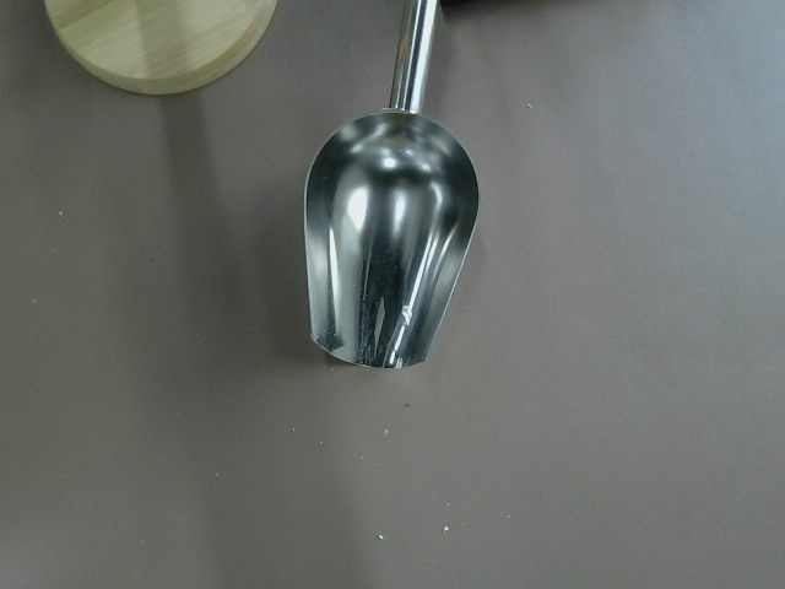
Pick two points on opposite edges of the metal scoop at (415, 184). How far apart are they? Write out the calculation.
Physical span ≈ 9.4 cm
Edge pixels: (306, 184), (476, 184)
Apparent span = 476 − 306 = 170 px
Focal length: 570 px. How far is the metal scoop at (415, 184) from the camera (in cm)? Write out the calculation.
Distance = focal length × physical span ÷ apparent span = 570 × 9.4 ÷ 170 = 31.5 cm
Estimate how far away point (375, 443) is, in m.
0.346
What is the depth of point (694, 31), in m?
0.354
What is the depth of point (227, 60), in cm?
35.5
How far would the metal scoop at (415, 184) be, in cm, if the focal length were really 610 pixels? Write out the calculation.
Distance = focal length × physical span ÷ apparent span = 610 × 9.4 ÷ 170 = 33.7 cm
